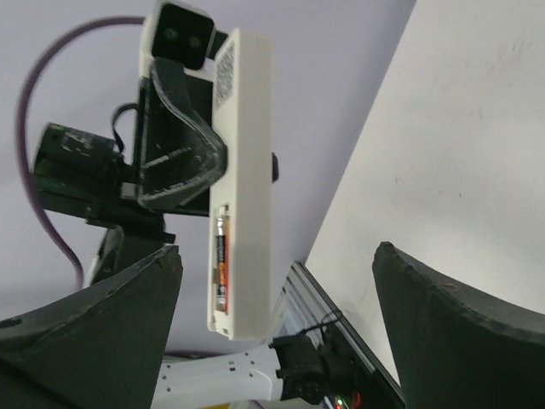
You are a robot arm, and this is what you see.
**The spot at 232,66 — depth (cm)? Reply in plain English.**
The spot at 232,66 is at a depth of 18.5 centimetres.

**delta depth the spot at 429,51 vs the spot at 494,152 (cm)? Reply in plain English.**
In this image, the spot at 429,51 is behind the spot at 494,152 by roughly 15.8 centimetres.

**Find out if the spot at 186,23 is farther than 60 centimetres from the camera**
no

